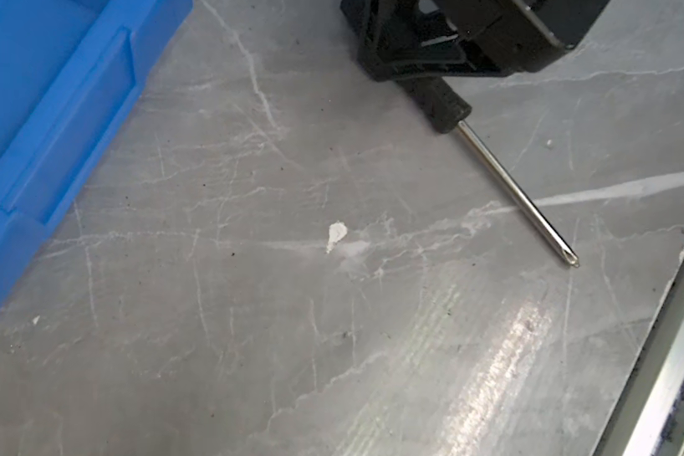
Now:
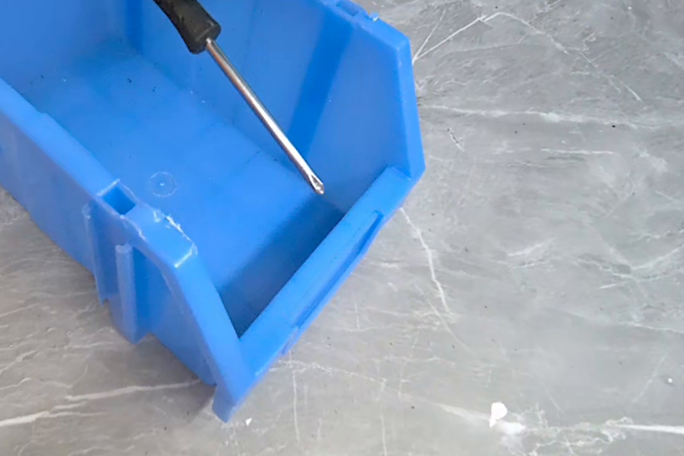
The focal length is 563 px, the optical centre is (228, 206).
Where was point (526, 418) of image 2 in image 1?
[371, 233]
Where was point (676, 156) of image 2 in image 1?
out of view
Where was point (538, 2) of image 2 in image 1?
out of view
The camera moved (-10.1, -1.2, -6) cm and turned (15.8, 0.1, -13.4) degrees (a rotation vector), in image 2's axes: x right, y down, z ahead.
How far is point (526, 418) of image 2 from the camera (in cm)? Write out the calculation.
In image 1: (371, 233)
Lens distortion: small, but non-square pixels can throw off triangulation
Depth by eye: about 27.9 cm
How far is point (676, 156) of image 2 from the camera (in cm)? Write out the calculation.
In image 1: out of view, so can't triangulate
Depth by eye: about 38.7 cm
